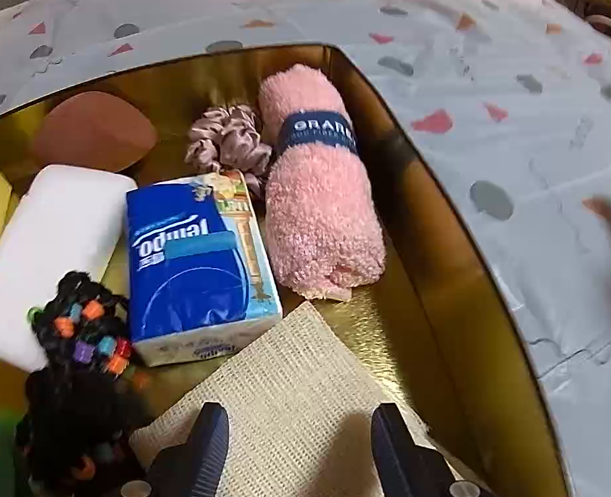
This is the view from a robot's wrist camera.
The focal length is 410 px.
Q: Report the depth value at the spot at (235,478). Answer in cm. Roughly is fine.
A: ~11 centimeters.
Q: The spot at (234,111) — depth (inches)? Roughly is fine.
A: ~8 inches.
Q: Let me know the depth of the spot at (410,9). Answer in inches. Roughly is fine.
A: ~16 inches.
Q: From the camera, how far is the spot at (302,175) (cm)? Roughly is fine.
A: ~15 centimeters.
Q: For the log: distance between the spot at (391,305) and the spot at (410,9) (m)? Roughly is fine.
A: ~0.39 meters.
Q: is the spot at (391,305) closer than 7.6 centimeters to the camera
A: No.
